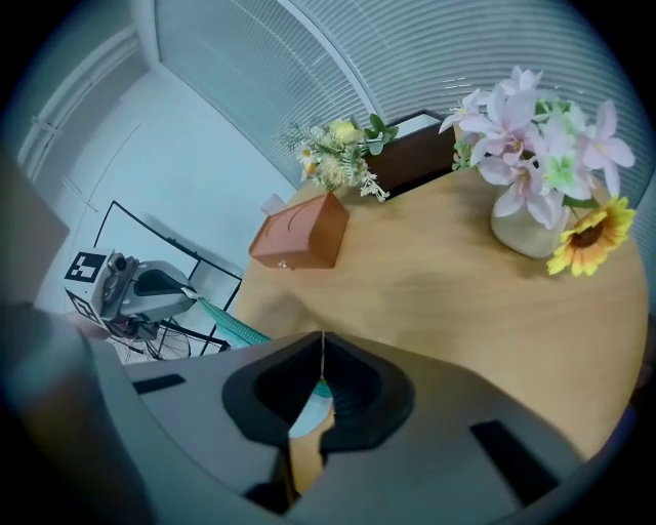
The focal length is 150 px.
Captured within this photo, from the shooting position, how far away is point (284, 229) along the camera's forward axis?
38.6 centimetres

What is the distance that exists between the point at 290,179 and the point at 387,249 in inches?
58.33

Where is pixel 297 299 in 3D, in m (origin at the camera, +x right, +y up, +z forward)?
(-0.066, -0.088, 0.329)

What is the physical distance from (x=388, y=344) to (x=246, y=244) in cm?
166.7

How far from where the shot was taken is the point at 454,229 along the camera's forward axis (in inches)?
8.26

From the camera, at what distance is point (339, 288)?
283mm

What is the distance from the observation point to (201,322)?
1273 millimetres

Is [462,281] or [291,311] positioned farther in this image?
[291,311]

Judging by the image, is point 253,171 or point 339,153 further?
point 253,171

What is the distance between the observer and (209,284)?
4.289ft

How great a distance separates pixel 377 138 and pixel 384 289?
0.26 metres

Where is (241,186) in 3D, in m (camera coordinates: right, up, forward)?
(-0.814, 0.690, 1.268)

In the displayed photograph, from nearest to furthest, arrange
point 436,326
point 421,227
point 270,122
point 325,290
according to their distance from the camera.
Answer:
1. point 436,326
2. point 421,227
3. point 325,290
4. point 270,122

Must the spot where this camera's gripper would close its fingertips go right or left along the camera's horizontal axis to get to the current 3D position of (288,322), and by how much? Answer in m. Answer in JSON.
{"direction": "left", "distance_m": 0.077}

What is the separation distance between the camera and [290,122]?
745 mm

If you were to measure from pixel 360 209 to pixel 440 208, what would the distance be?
0.580 ft

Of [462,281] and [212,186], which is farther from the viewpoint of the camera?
[212,186]

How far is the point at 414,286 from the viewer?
0.21 metres

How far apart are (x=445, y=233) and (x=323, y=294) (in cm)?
24.3

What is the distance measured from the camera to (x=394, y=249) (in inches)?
10.20

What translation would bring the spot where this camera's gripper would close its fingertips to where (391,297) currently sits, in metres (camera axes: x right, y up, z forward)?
(0.102, -0.005, 0.115)

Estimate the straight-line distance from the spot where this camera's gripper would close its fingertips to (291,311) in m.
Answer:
0.23

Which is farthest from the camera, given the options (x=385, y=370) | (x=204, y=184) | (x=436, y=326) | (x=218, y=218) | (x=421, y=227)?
(x=218, y=218)

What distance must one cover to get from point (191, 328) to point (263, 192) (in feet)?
5.23

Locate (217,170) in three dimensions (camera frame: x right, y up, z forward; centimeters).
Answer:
(-97.8, 78.8, 109.4)

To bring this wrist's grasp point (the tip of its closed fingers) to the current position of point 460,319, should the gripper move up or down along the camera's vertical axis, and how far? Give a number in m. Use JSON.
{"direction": "down", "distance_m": 0.022}

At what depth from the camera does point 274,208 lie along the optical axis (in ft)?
1.65
